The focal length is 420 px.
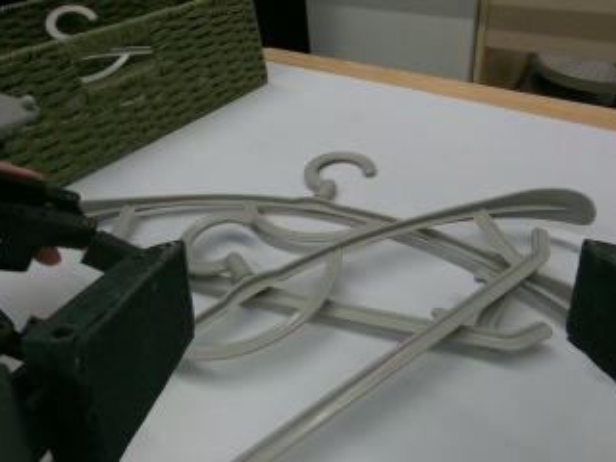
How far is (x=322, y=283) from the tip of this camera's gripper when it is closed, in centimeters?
15.9

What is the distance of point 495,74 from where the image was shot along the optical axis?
58.90 inches

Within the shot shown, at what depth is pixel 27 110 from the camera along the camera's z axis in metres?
0.225

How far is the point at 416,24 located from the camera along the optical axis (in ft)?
4.680

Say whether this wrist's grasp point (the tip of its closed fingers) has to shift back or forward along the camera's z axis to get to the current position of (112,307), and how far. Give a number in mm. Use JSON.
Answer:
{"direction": "back", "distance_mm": 43}

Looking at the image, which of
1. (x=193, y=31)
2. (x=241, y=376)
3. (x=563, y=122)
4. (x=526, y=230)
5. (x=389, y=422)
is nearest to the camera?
(x=389, y=422)

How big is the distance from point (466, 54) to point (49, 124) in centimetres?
135.0

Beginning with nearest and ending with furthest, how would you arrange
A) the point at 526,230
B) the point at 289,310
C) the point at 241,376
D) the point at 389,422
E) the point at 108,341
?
the point at 108,341 < the point at 389,422 < the point at 241,376 < the point at 289,310 < the point at 526,230

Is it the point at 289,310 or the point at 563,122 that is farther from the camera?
the point at 563,122

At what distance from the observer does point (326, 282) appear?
26.9 centimetres

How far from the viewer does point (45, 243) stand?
24.3 centimetres

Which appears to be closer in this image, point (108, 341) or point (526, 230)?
point (108, 341)

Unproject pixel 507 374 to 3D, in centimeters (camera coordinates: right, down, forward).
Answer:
(10.6, 7.6, 21.2)

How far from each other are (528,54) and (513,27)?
1.753 ft

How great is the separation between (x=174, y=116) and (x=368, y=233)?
29.8 centimetres

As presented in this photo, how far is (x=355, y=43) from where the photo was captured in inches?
63.65

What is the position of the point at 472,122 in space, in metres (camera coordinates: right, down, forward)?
(0.171, -0.113, 0.420)

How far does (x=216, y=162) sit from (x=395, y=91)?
23.5 cm

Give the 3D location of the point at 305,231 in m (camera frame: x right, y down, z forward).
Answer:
(-0.002, 0.001, 0.326)

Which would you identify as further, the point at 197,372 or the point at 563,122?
the point at 563,122

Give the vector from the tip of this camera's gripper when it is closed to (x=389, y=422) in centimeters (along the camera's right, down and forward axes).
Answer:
(2.3, 8.7, 9.3)

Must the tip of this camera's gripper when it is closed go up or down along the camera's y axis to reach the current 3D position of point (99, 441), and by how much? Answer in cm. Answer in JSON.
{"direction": "down", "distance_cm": 2.3}

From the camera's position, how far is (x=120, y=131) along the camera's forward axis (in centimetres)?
44.6

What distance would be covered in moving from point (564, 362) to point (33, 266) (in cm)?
37.2

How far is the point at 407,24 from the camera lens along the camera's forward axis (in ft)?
4.742

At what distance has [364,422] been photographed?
0.206 m

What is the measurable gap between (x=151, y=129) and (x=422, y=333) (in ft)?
1.234
